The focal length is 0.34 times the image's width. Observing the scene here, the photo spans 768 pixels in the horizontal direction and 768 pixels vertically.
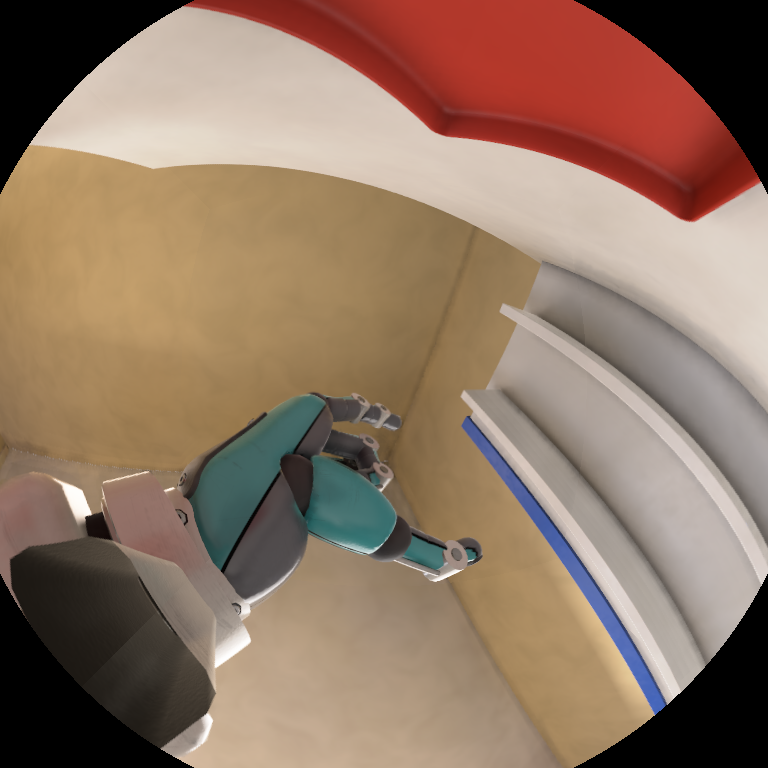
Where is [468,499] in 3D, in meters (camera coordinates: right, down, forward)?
(0.724, 0.989, 1.979)

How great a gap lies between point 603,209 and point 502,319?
1.750m

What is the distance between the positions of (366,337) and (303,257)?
0.856 m

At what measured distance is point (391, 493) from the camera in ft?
9.575

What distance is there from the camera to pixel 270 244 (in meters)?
1.446

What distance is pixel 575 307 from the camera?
514mm

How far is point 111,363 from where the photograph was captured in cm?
130.0

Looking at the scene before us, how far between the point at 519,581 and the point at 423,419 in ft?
5.947

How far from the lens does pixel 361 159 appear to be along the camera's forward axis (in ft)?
0.822

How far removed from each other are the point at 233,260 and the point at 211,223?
320 millimetres

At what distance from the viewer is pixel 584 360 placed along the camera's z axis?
1.248 feet

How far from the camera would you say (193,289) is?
138.3 centimetres

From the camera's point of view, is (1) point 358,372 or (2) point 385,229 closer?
(2) point 385,229

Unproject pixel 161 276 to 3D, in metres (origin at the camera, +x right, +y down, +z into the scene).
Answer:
(-1.553, -0.750, 1.214)

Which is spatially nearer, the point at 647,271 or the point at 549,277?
the point at 647,271

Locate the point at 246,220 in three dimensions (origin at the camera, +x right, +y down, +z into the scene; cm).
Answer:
(-89.8, -106.8, 128.2)

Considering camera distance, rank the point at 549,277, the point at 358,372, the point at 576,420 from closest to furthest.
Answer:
the point at 576,420 < the point at 549,277 < the point at 358,372

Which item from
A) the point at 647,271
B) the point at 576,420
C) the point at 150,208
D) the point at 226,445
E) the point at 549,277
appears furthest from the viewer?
the point at 150,208

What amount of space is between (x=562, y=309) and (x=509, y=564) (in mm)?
1899

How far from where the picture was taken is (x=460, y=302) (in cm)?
212.0

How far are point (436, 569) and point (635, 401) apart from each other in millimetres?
464

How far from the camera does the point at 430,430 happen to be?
2.523 metres

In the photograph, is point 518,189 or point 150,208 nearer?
point 518,189
